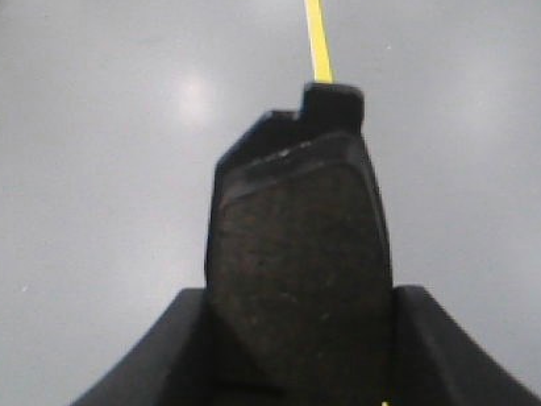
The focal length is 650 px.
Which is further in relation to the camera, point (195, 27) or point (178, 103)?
point (195, 27)

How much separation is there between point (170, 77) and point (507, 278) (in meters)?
1.262

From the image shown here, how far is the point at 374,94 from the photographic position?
2.006 metres

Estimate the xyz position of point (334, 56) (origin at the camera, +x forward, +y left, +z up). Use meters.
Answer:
(2.205, -0.222, 0.507)

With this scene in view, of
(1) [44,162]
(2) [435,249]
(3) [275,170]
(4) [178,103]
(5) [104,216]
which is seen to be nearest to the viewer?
(3) [275,170]

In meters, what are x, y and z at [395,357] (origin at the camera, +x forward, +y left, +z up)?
(0.119, -0.023, -0.028)

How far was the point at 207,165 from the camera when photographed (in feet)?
5.808

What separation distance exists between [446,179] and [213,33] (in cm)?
111.0

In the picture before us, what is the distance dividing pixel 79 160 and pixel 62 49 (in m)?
0.681

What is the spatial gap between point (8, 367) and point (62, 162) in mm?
659

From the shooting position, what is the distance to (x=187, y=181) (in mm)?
1733

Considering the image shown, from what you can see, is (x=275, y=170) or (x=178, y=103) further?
(x=178, y=103)

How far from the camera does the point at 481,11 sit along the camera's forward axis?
2421 millimetres

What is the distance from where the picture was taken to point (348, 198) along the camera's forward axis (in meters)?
0.113

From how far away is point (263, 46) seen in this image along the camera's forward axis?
89.48 inches

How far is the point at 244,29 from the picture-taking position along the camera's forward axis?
2.377m

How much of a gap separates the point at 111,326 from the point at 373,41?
1.403 m

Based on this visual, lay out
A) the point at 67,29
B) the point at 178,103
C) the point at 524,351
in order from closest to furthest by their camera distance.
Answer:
the point at 524,351, the point at 178,103, the point at 67,29

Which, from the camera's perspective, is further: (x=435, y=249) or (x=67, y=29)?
(x=67, y=29)

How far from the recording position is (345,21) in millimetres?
2404

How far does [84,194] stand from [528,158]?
46.81 inches

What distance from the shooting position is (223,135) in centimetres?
188.0

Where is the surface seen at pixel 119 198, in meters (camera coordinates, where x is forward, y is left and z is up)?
(1.696, 0.389, 0.013)
